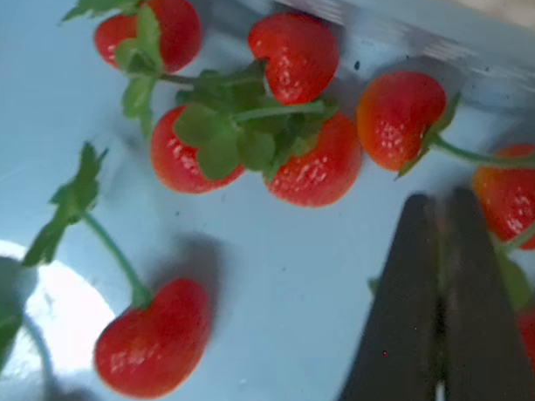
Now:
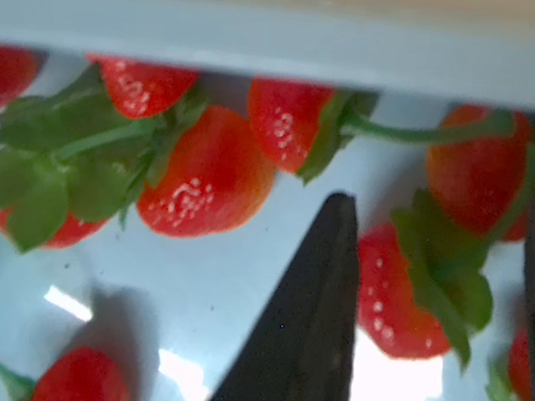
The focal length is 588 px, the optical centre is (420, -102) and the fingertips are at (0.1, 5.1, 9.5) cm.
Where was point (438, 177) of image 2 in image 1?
[484, 190]
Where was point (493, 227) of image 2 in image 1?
[518, 234]
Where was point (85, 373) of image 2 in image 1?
[189, 297]
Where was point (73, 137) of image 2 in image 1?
[245, 107]
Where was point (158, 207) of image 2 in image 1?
[291, 173]
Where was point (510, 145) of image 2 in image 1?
out of view
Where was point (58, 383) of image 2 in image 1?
[171, 298]
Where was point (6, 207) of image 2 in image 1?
[192, 146]
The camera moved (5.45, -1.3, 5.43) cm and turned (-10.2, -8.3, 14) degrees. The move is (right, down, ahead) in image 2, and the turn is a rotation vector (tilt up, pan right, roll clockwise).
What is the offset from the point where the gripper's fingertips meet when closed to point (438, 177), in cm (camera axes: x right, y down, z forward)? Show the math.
Same point in image 1: (484, 190)
Lens distortion: small
Corrected for the turn = (484, 190) rotated by (10.2, 8.3, -14) degrees = (619, 44)
Shift in x = 619 - 438 = 181 px
Pixels from centre = 619 - 420 = 199 px
Depth = (focal length * move right - pixels from centre * move ahead) / shift = (588 * 5.45 - 199 * 5.43) / 181 = (3204.6 - 1080.57) / 181 = 2124.03 / 181 = 11.7 cm
Right of the camera ~ 0.4 cm
Down from the camera ~ 5.2 cm
Offset = (right, down, depth) - fingertips = (0.4, 5.2, 11.7) - (0.1, 5.1, 9.5) = (0.3, 0.1, 2.2) cm
Between the fingers? no
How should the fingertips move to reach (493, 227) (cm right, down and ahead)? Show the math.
Same point in image 1: (518, 234)
Lens distortion: small
Corrected for the turn = (518, 234) rotated by (10.2, 8.3, -14) degrees = (661, 77)
Shift in x = 661 - 493 = 168 px
Pixels from centre = 661 - 420 = 241 px
Depth = (focal length * move right - pixels from centre * move ahead) / shift = (588 * 5.45 - 241 * 5.43) / 168 = (3204.6 - 1308.63) / 168 = 1895.97 / 168 = 11.3 cm
Right of the camera ~ 1.4 cm
Down from the camera ~ 6.0 cm
Offset = (right, down, depth) - fingertips = (1.4, 6.0, 11.3) - (0.1, 5.1, 9.5) = (1.3, 0.9, 1.8) cm
Between the fingers? maybe
